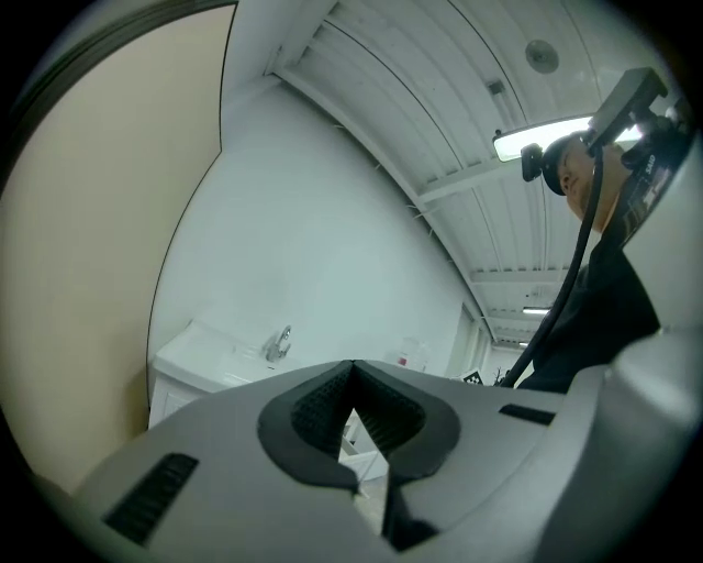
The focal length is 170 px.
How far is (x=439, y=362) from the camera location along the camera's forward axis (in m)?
2.324

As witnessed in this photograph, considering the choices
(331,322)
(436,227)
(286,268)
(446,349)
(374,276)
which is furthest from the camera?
(446,349)

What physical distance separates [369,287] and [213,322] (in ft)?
3.957

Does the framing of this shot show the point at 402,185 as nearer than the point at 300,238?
No

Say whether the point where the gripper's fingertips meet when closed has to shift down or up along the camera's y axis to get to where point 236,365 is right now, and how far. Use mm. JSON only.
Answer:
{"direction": "down", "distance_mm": 443}

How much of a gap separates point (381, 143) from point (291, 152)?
899 millimetres

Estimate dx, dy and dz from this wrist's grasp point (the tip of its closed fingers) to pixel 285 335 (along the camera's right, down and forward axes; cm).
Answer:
(-43.9, 30.2, 88.7)

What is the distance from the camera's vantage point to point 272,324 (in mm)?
1005

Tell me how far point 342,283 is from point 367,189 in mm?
964

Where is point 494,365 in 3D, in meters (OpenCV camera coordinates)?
(4.882, 2.915, 4.283)

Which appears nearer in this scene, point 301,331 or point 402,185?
point 301,331

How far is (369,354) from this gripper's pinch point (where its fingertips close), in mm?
1517

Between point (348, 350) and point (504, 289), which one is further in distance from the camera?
point (504, 289)

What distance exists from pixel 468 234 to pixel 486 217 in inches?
16.29

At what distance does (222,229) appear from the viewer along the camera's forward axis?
0.831 m

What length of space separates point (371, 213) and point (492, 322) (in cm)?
503.5

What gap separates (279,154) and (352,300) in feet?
4.243

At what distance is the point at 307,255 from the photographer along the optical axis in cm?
115.8

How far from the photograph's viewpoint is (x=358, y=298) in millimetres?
1417

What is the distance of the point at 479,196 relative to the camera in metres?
1.463

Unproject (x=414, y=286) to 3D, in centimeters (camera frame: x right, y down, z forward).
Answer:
(74.2, 6.9, 190.1)

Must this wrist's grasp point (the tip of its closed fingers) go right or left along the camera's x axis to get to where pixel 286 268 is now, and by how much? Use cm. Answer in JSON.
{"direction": "left", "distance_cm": 45.0}

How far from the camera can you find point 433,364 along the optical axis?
2201 millimetres

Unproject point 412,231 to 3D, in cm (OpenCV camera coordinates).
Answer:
(73.6, -60.1, 191.9)

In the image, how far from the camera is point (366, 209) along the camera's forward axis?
1497 mm

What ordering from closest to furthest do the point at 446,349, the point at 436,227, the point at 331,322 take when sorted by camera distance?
1. the point at 331,322
2. the point at 436,227
3. the point at 446,349

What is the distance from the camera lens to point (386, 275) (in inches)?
63.69
